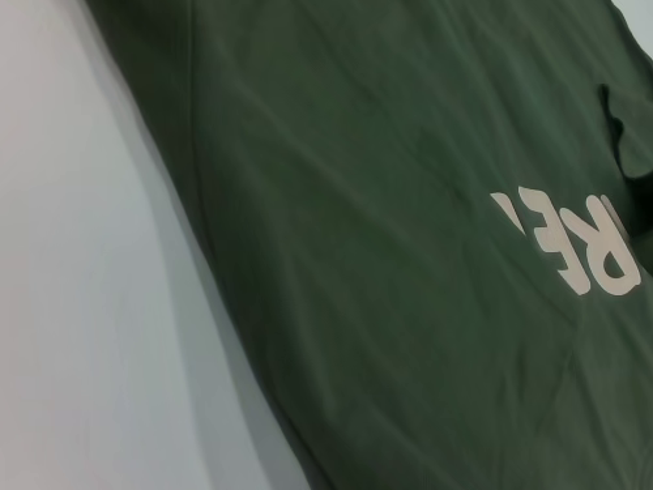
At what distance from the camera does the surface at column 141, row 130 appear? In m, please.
0.219 metres
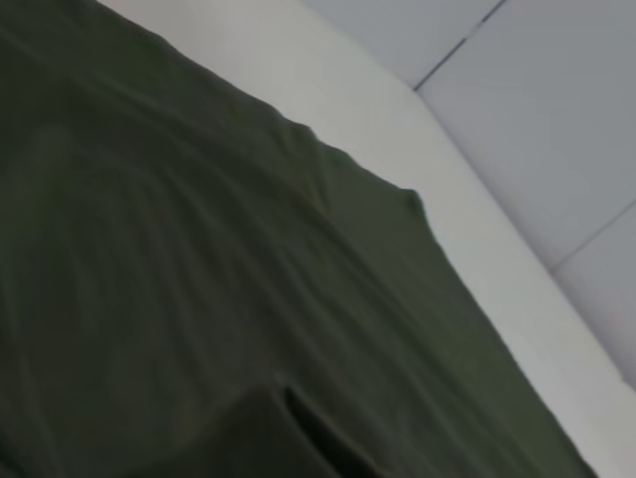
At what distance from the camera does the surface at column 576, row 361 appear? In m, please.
0.838 metres
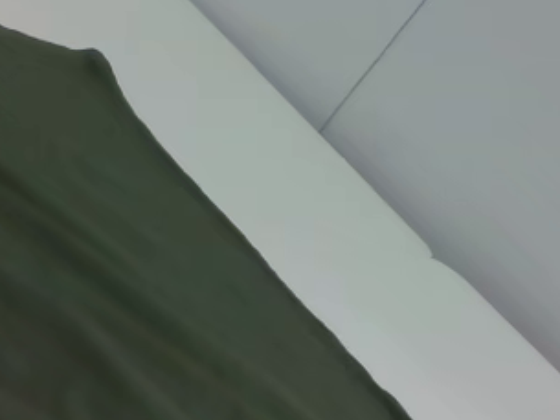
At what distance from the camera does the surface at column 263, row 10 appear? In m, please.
1.130 metres
